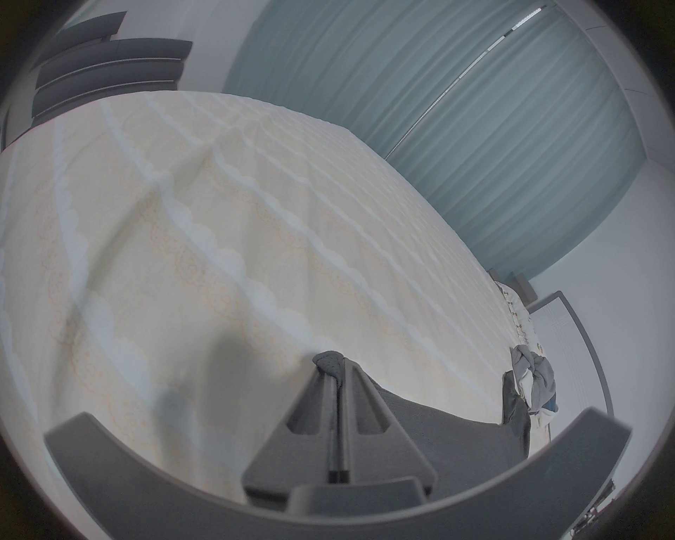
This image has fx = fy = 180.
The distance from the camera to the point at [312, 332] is 4.6 in.
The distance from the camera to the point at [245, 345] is 3.5 in.
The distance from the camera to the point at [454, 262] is 18.6 in.
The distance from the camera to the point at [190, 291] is 3.3 in.
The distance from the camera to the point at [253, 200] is 5.9 in.
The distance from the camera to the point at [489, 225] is 45.3 in.
